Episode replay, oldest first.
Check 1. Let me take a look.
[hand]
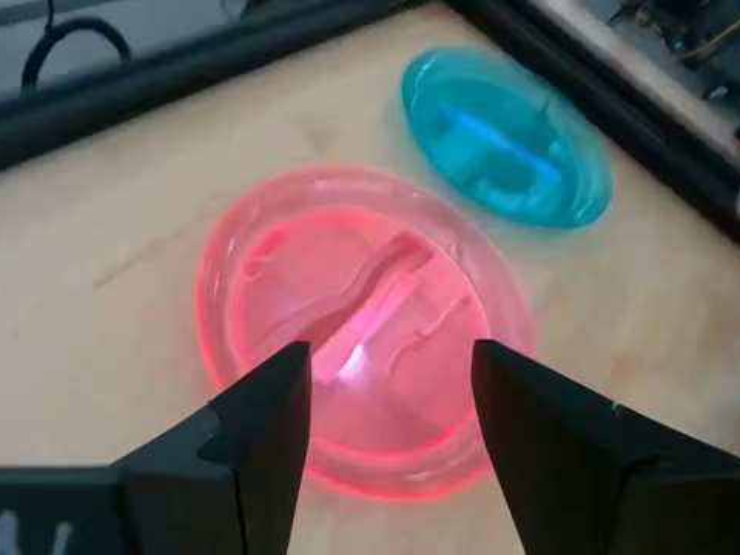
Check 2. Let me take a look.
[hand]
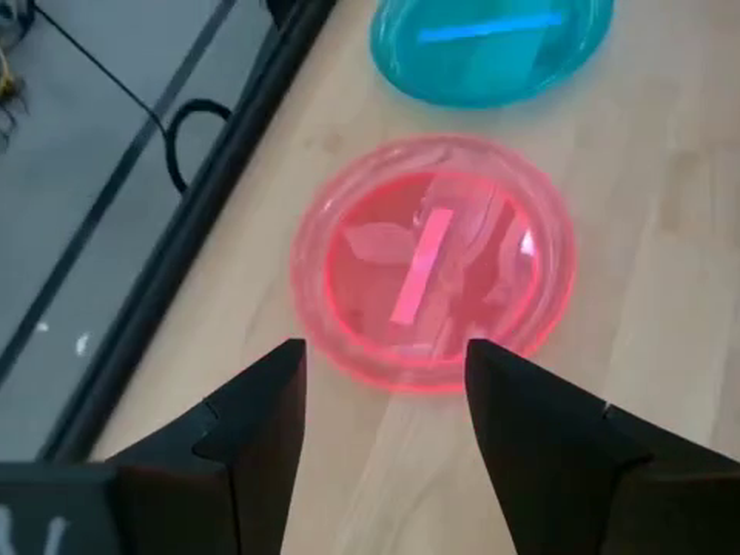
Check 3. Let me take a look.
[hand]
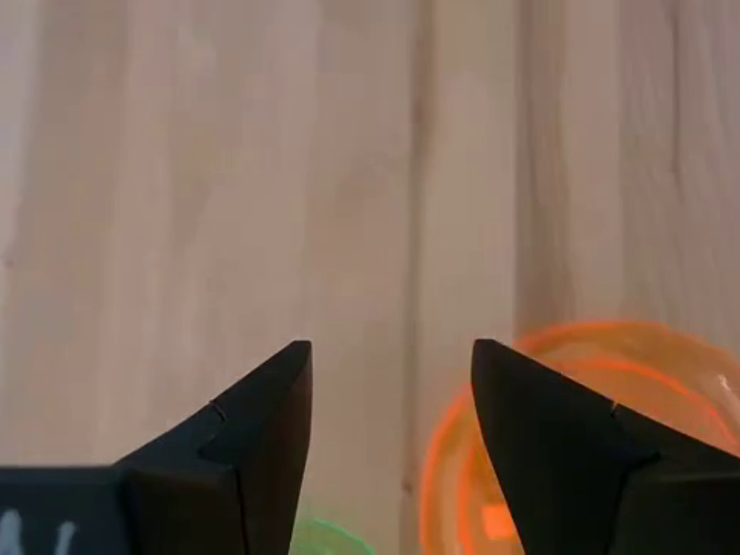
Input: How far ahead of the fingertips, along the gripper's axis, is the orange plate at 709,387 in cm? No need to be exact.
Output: 9 cm
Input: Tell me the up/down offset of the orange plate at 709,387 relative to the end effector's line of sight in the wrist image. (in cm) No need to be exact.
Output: 6 cm down
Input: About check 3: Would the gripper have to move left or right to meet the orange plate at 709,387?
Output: right
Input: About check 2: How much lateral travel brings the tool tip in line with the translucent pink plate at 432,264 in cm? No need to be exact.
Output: 4 cm to the right
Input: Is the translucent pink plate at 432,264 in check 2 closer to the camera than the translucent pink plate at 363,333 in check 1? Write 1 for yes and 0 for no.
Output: 0
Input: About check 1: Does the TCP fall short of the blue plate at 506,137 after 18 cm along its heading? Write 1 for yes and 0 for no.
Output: 1
